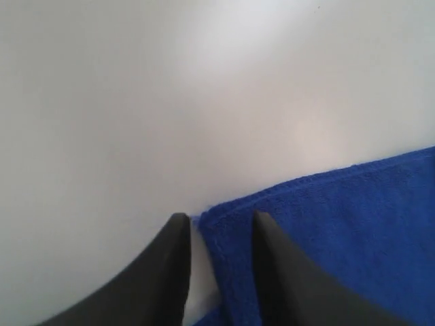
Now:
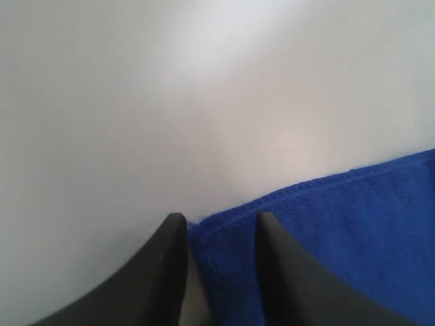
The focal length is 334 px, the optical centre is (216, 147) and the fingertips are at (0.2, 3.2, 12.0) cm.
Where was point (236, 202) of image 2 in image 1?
[240, 192]
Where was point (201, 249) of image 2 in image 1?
[209, 233]
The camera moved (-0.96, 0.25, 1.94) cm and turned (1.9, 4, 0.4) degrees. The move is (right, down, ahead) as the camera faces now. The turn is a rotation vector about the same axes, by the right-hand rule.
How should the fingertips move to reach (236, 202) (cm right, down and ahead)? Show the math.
Same point in image 1: (240, 192)
Lens distortion: small
With the camera's turn undone = (240, 192) rotated by (-1.9, -4, -0.4) degrees = (217, 203)
Parallax in x = 217 - 236 = -19 px
Pixels from centre = 217 - 216 = 1 px
Depth = (focal length * move right - pixels from centre * move ahead) / parallax = (334 * (-0.96) - 1 * 1.94) / (-19) = (-320.64 - 1.94) / (-19) = -322.58 / (-19) = 17.0 cm
Right of the camera = (x - centre x) * depth / focal length = (236 - 216) * 17.0 / 334 = 1.0 cm
Down from the camera = (y - centre y) * depth / focal length = (202 - 147) * 17.0 / 334 = 2.8 cm
From the fingertips = (right, down, depth) - fingertips = (1.0, 2.8, 17.0) - (0.2, 3.2, 12.0) = (0.8, -0.4, 5.0) cm
Between the fingers? no
